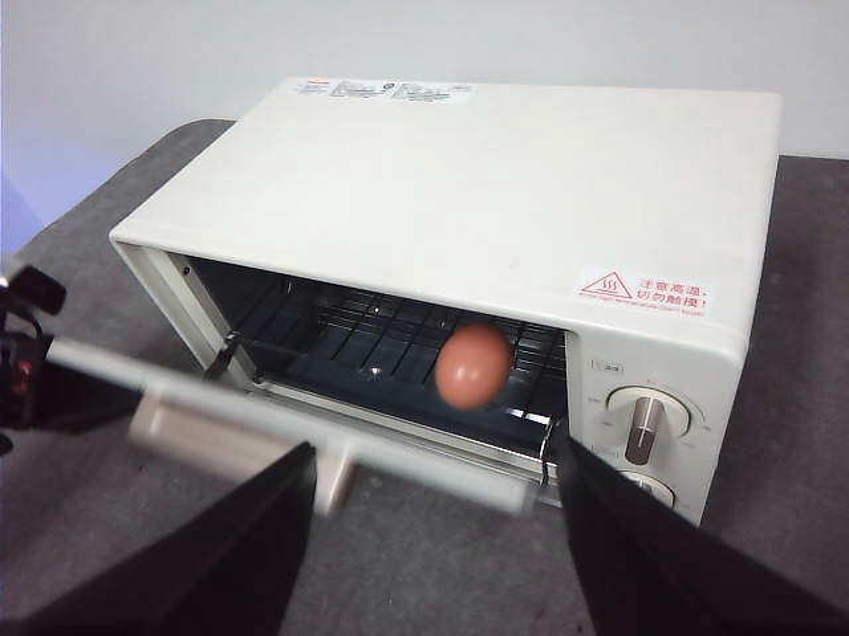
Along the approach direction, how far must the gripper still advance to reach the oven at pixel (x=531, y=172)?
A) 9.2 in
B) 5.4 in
A

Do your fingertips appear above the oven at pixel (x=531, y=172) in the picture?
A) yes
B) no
B

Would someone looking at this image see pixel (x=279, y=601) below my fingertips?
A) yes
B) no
A

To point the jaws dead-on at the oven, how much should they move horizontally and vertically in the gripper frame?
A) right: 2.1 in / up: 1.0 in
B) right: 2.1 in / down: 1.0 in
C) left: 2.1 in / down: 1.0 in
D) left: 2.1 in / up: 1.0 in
A

